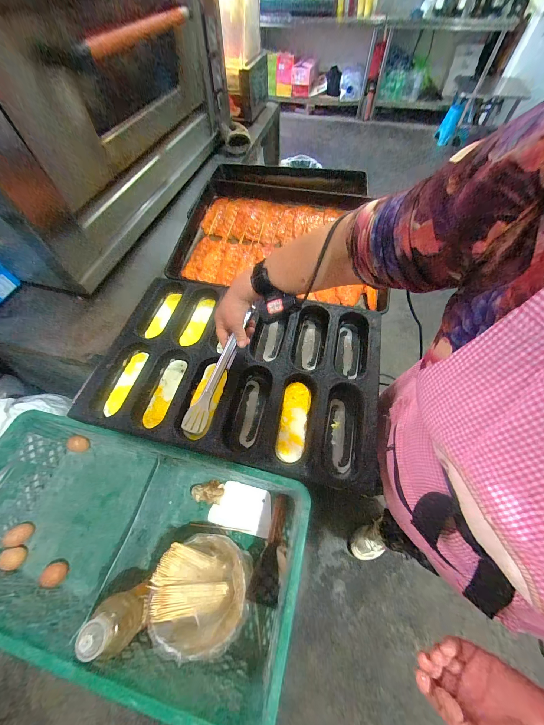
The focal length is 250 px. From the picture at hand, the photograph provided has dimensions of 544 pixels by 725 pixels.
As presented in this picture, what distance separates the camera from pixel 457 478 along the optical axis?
0.218 meters

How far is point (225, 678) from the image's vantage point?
1.383 feet

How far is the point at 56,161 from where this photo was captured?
73.9 centimetres

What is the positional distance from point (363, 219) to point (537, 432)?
26.3cm

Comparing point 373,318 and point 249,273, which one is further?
point 373,318

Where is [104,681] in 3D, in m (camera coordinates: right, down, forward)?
(-0.234, 0.447, 0.353)

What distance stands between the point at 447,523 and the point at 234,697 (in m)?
0.441

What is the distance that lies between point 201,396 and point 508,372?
1.463 feet

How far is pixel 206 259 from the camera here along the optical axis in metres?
0.750

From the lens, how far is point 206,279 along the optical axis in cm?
72.5

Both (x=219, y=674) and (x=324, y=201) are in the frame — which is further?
(x=324, y=201)

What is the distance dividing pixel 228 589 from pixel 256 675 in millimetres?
131

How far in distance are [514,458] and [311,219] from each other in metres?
0.796

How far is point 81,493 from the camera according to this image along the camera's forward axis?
2.101ft

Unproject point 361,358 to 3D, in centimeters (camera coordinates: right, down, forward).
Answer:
(20.6, -0.9, 57.5)

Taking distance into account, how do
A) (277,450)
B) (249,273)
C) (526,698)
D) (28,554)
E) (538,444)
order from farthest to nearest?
(28,554) → (277,450) → (249,273) → (526,698) → (538,444)

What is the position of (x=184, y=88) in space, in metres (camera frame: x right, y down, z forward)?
(-0.289, -0.911, 0.836)

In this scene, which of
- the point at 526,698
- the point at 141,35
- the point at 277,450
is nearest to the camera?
the point at 526,698

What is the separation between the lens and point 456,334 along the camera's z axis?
8.84 inches

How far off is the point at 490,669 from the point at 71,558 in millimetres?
753

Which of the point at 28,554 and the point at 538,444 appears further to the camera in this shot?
the point at 28,554

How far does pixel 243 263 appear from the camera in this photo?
2.403 feet

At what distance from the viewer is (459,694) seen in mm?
265
